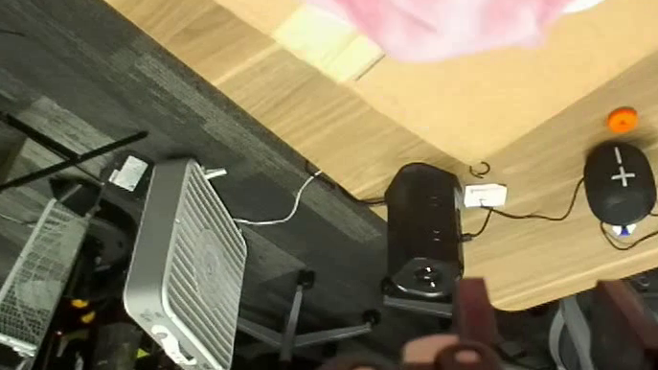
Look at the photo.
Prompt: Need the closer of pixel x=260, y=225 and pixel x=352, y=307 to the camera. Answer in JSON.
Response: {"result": "pixel x=260, y=225"}

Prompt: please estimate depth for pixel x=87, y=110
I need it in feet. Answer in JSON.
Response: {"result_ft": 6.8}

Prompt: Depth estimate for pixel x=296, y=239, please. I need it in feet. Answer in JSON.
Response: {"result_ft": 8.3}

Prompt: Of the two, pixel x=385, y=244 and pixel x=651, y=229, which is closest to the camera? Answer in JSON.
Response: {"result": "pixel x=651, y=229"}

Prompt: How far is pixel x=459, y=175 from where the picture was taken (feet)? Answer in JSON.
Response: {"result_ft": 3.4}

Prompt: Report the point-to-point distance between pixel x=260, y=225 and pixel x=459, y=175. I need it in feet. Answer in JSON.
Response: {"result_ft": 4.9}

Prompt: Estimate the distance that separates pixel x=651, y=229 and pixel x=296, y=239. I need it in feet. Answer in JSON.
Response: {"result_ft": 5.1}

